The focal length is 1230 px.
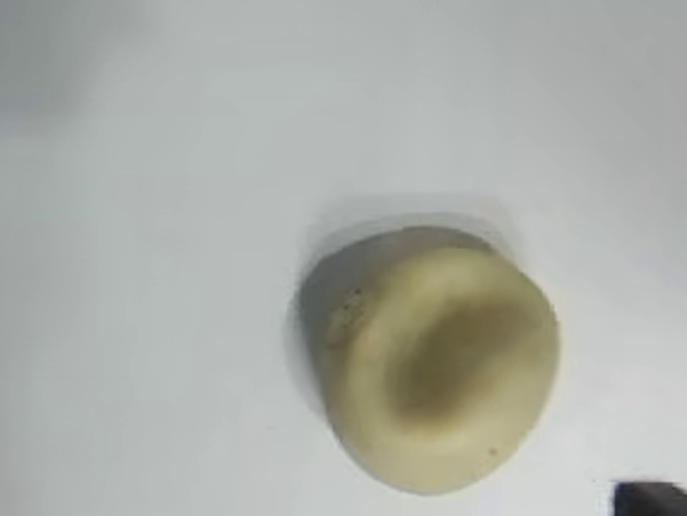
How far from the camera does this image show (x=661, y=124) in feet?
1.064

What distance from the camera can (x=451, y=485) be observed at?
0.295 meters

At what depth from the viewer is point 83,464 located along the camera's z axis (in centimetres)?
31.7

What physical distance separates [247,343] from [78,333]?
4.4 cm

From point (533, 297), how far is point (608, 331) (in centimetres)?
3.5

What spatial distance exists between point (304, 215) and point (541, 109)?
6.5cm

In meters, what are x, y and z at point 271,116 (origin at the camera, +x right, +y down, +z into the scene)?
(-0.018, -0.036, 0.314)

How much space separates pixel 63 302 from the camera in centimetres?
31.2

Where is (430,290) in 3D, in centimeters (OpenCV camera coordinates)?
(2.1, 0.8, 30.3)

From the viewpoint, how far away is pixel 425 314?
0.301 metres

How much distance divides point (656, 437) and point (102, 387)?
0.474 feet

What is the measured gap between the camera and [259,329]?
0.319 meters

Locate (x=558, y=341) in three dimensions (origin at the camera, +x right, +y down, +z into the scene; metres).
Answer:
(0.050, 0.020, 0.300)

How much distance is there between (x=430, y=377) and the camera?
0.292 meters

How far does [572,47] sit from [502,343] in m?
0.080

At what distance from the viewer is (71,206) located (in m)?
0.310

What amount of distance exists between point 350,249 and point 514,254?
4.2cm

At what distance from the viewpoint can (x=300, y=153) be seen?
315 millimetres
